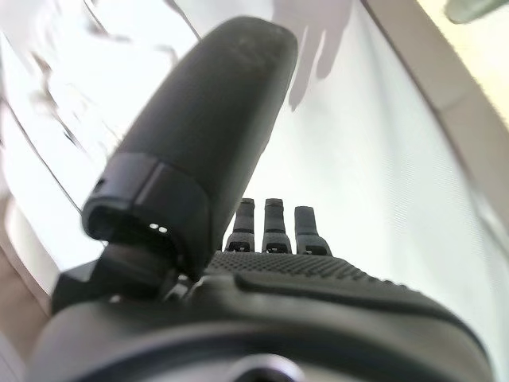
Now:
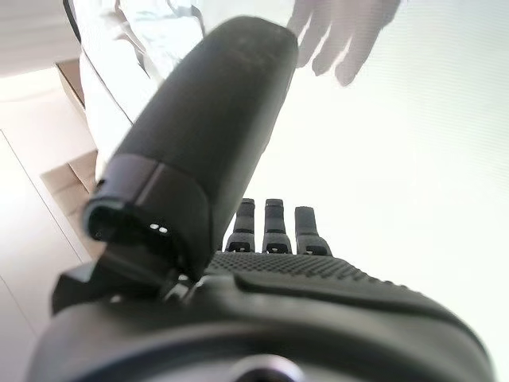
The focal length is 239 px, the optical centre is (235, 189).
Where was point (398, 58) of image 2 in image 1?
[269, 169]
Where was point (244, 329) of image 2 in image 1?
on the gripper
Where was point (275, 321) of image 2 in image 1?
on the gripper
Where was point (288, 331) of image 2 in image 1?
on the gripper
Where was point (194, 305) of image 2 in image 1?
on the gripper
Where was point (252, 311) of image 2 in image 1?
on the gripper
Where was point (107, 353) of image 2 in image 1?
on the gripper
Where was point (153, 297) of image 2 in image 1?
on the gripper
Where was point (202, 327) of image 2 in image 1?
on the gripper
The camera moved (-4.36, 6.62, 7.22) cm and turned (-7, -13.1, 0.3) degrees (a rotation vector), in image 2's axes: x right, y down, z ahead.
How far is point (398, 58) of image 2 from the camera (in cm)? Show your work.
Same point in image 1: (269, 169)
Lens distortion: small
Without the rotation = (269, 169) rotated by (7, 13.1, -0.3) degrees = (329, 136)
Disparity in y = 136 − 58 = 78 px
Pixels from centre = 136 − 189 = -53 px
Depth = (focal length × move down − pixels from centre × move ahead) ÷ disparity = (239 × 6.62 − (-53) × 7.22) ÷ 78 = (1582.18 − (-382.66)) ÷ 78 = 1964.84 ÷ 78 = 25.2 cm
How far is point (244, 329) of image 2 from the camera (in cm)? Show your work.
Same point in image 1: it moves with the camera, so can't triangulate
Depth ≈ 4.9 cm
